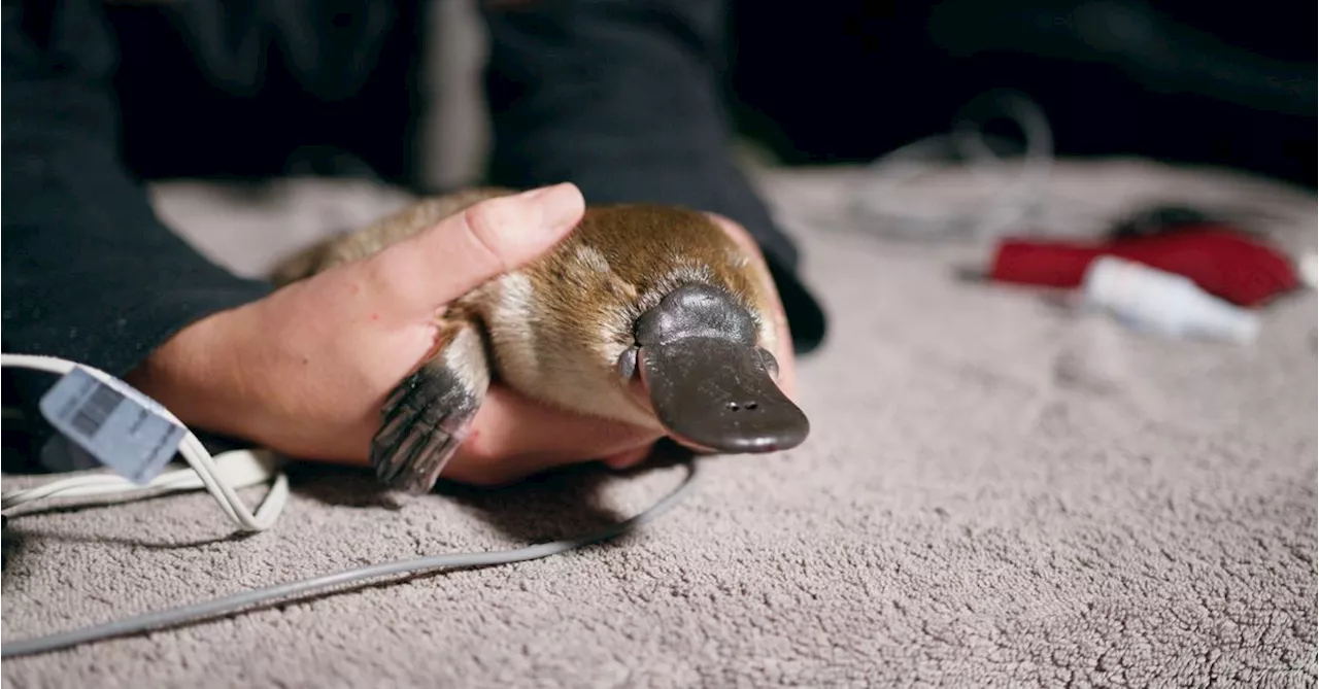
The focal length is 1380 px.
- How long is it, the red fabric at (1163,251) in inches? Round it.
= 6
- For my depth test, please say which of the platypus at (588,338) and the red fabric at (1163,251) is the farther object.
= red fabric
